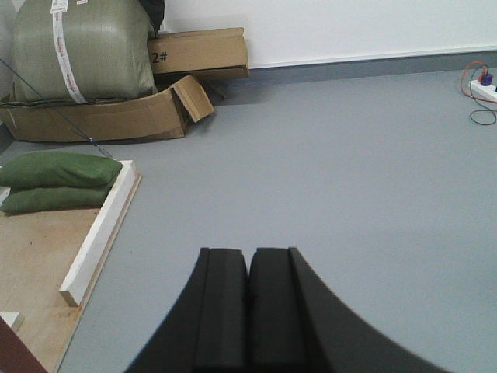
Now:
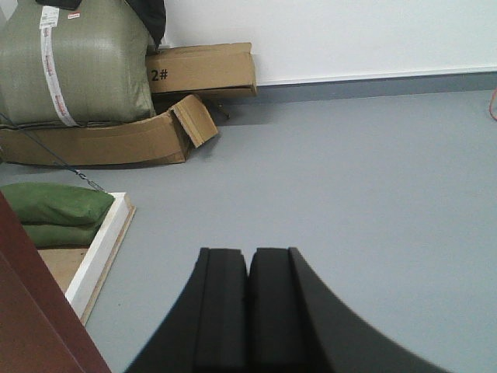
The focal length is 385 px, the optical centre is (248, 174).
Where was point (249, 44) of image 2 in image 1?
[242, 29]
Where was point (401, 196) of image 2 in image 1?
[378, 161]
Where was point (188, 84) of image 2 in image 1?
[186, 65]
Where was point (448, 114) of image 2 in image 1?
[423, 92]
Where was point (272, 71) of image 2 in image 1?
[263, 55]
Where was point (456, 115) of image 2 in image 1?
[430, 92]
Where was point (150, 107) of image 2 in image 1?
[152, 85]
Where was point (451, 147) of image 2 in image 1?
[424, 119]
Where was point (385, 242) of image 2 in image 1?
[363, 197]
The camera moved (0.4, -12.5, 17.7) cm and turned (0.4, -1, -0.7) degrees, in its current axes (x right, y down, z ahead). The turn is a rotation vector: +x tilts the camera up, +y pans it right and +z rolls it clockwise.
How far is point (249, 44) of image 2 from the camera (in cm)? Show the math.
In image 1: (242, 29)
Lens distortion: small
With the camera's turn undone = (242, 29) rotated by (-0.4, 1, 0.7) degrees = (250, 32)
Shift in y = 32 − 44 = -12 px
Pixels from centre = 32 − 174 = -142 px
Depth = (focal length × move down − pixels from centre × move ahead) ÷ shift = (385 × (-12.5) − (-142) × 17.7) ÷ (-12) = (-4812.5 − (-2513.4)) ÷ (-12) = -2299.1 ÷ (-12) = 191.6 cm
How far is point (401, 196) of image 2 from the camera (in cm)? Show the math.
In image 1: (378, 161)
Lens distortion: small
With the camera's turn undone = (378, 161) rotated by (-0.4, 1, 0.7) degrees = (386, 165)
Shift in y = 165 − 196 = -31 px
Pixels from centre = 165 − 174 = -9 px
Depth = (focal length × move down − pixels from centre × move ahead) ÷ shift = (385 × (-12.5) − (-9) × 17.7) ÷ (-31) = (-4812.5 − (-159.3)) ÷ (-31) = -4653.2 ÷ (-31) = 150.1 cm
